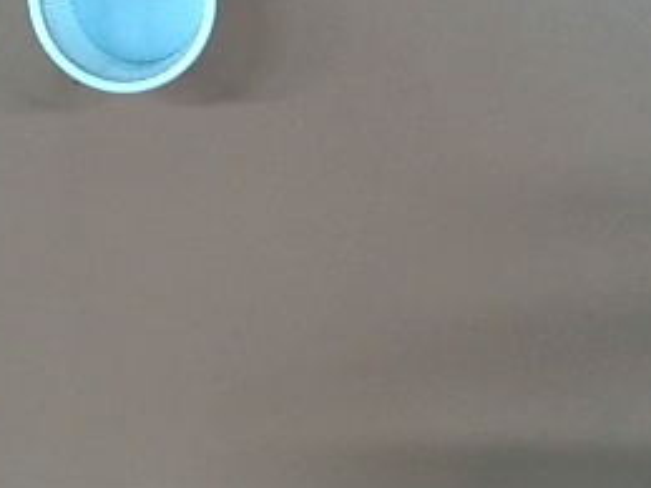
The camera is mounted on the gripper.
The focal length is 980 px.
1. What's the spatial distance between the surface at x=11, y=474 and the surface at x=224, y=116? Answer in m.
0.273
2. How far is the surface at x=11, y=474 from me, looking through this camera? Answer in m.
0.624
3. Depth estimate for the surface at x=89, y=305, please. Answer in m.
0.598
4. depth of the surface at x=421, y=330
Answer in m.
0.620
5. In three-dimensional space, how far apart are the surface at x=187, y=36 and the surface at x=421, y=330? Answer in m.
0.232
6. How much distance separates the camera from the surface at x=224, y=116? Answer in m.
0.573
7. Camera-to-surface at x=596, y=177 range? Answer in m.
0.603
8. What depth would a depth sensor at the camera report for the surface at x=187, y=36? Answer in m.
0.554
